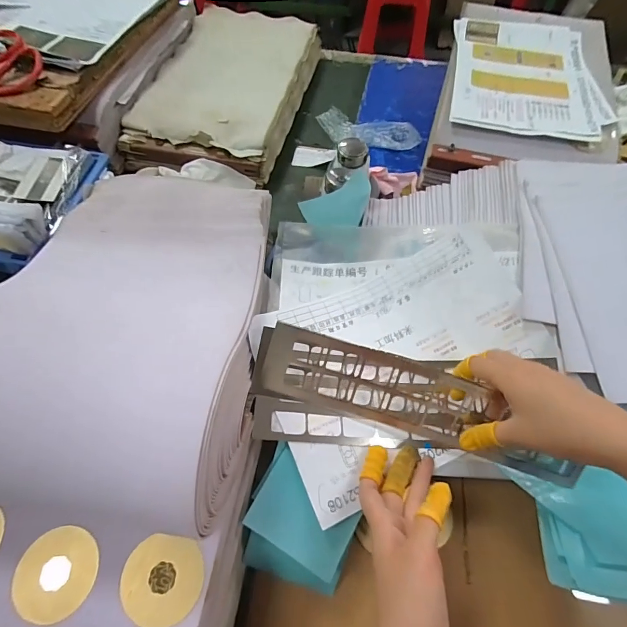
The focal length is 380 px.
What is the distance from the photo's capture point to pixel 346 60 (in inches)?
33.09

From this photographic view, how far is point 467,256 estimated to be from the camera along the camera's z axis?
0.432 m

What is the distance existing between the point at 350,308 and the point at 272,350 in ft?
0.395

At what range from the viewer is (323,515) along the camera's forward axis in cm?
33.6

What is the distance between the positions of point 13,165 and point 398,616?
70.0 centimetres

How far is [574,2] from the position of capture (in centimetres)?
198.5

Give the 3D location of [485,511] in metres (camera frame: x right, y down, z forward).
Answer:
(0.180, 0.207, 0.405)

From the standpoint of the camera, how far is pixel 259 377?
0.371m

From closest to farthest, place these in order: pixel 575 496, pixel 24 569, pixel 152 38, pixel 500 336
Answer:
pixel 24 569 → pixel 575 496 → pixel 500 336 → pixel 152 38

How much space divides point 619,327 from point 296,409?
1.473 feet

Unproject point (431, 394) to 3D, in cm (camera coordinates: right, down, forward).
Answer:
(11.2, 7.7, 36.8)

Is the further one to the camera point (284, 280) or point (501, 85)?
point (501, 85)

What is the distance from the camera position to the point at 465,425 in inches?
14.51

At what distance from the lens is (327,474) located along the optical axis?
0.351m

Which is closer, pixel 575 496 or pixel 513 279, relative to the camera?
pixel 575 496

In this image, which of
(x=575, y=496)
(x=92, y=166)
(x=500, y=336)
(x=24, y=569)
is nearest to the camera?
(x=24, y=569)

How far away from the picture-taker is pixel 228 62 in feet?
2.308

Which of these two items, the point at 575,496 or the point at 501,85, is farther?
the point at 501,85

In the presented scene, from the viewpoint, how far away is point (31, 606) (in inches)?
10.65

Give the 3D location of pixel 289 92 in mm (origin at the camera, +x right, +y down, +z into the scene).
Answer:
(-44, -404, 691)

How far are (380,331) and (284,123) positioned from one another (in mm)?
451

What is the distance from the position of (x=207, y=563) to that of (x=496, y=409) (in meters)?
0.283

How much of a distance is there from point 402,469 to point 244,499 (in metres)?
0.149
